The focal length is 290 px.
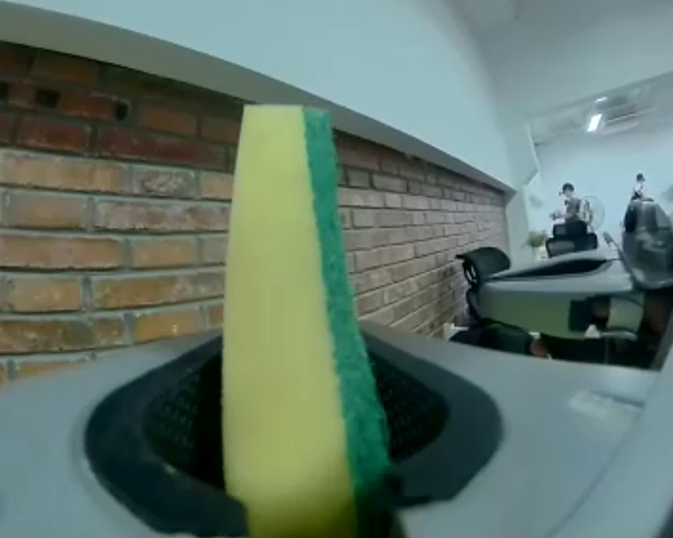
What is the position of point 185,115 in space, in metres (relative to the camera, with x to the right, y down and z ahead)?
(-0.261, -0.262, 0.403)

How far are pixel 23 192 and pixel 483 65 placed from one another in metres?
3.095

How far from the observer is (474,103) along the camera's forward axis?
4.908ft

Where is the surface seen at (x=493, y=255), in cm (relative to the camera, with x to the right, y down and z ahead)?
(69.2, -3.3, 125.1)

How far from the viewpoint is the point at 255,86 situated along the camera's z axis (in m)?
0.407

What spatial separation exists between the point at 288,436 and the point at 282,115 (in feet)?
0.361

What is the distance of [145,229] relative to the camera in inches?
14.80

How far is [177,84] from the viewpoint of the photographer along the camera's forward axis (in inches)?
15.08

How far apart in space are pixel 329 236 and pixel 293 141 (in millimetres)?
40

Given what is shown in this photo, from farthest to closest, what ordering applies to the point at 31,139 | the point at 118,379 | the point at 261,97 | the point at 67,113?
the point at 261,97 → the point at 67,113 → the point at 31,139 → the point at 118,379

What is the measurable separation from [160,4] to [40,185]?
1.014 feet

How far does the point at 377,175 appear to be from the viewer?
0.864 m

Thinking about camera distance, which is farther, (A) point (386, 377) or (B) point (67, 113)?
(B) point (67, 113)

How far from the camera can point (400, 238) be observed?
3.164 feet

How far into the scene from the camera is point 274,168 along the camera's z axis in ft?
0.312

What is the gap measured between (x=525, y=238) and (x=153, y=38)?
3038mm

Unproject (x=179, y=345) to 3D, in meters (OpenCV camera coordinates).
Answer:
(-0.049, 0.027, 0.086)

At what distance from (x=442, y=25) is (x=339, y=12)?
1206 mm

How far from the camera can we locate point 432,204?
46.66 inches

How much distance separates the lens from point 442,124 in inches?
38.70

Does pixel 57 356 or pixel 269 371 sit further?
pixel 57 356

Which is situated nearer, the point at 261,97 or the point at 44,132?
the point at 44,132

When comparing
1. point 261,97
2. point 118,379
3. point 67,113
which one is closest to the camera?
point 118,379
